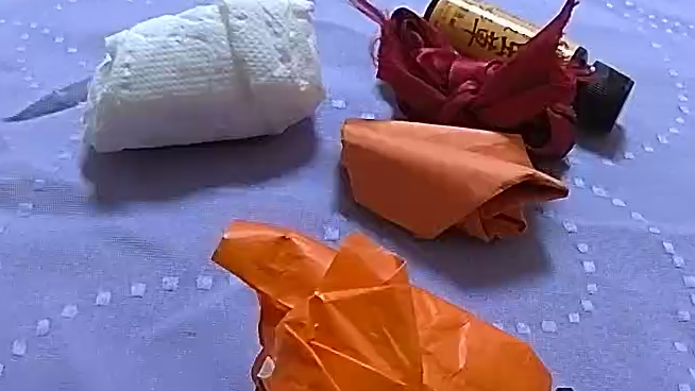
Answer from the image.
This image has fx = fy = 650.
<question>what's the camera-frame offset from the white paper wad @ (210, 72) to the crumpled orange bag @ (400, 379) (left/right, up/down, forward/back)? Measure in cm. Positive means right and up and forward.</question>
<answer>(4.7, -6.3, -5.7)</answer>
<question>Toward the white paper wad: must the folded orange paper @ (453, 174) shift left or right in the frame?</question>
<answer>left</answer>
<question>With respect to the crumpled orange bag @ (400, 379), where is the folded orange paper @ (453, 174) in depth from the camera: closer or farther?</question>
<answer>farther</answer>
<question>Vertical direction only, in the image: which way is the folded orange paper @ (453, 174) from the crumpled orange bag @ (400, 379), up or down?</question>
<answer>up</answer>
